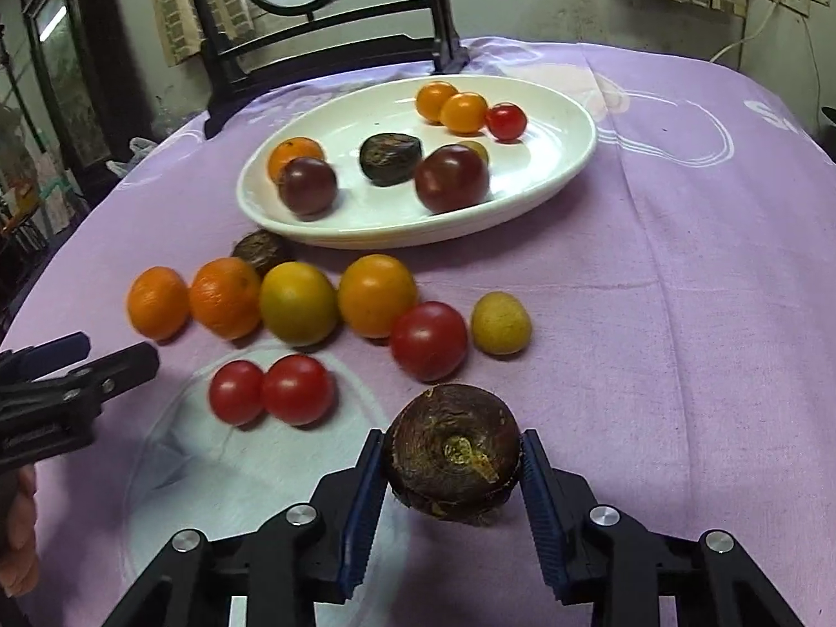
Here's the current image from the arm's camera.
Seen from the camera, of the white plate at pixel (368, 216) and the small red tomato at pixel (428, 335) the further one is the white plate.
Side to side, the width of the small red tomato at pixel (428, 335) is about 3.1 centimetres.
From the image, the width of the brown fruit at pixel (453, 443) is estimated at 3.7 centimetres.
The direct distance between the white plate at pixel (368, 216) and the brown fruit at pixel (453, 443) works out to 16.9 centimetres.
